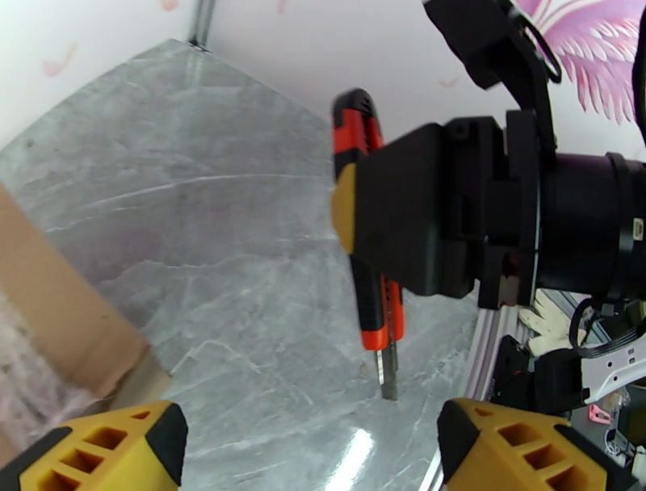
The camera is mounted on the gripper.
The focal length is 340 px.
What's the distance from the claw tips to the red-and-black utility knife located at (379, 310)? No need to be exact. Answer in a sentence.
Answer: The separation between the fingertips and the red-and-black utility knife located at (379, 310) measures 0.08 meters.
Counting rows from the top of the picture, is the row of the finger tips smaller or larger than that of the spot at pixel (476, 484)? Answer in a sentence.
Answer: The row number is smaller for the finger tips.
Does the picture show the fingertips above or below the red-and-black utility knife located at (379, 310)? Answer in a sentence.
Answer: The fingertips appear below the red-and-black utility knife located at (379, 310) in the picture.
